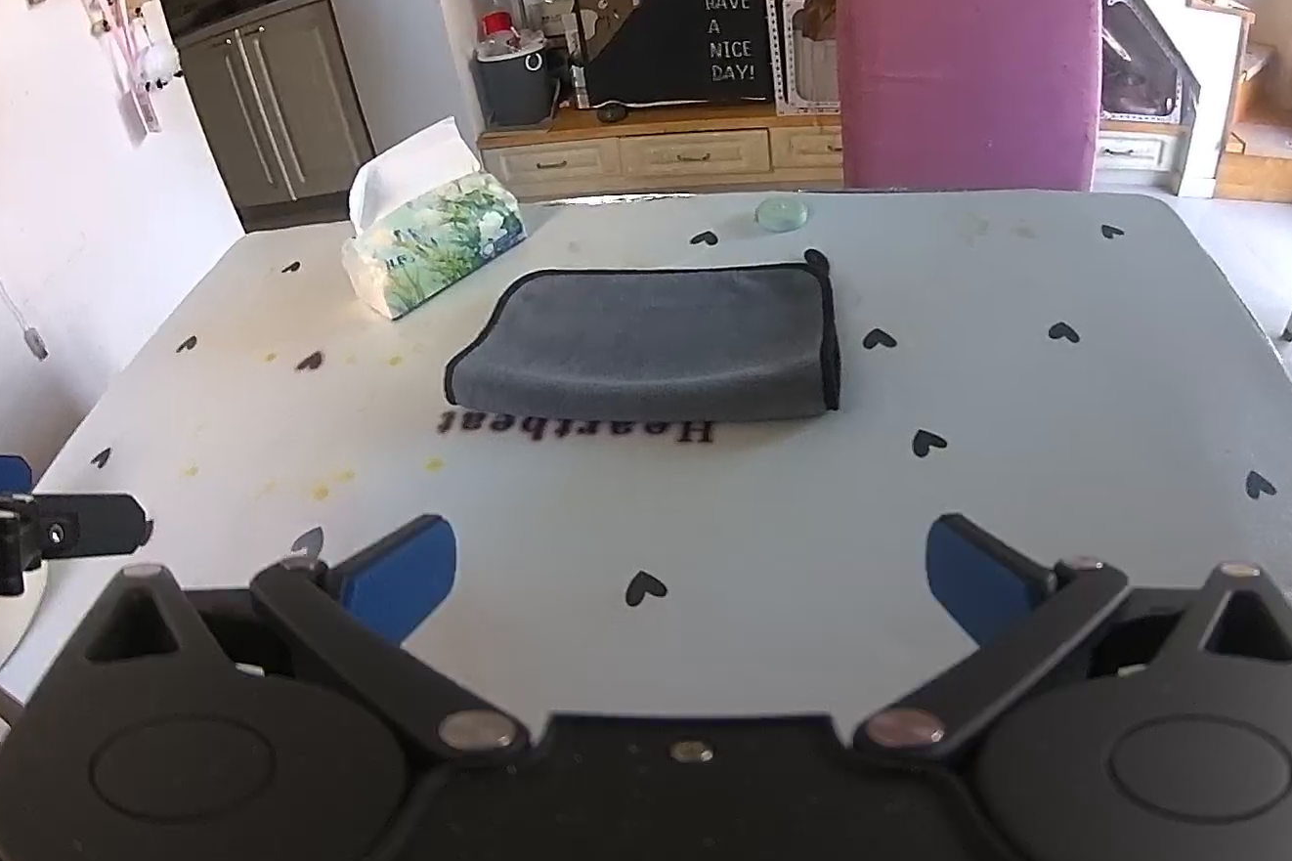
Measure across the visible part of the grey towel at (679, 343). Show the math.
Actual size ≈ 29.6 cm
Edges: (452, 361), (835, 332)
Size in the image = √((835 - 452)² + (361 - 332)²) = 384 px
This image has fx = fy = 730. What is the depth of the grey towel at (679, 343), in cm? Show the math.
Depth = focal length × actual size / size in the image = 730 × 29.6 / 384 = 56.3 cm
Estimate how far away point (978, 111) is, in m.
1.804
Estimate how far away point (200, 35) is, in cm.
213.1
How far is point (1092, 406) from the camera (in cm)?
47.7
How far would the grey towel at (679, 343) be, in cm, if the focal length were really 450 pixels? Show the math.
Depth = focal length × actual size / size in the image = 450 × 29.6 / 384 = 34.7 cm
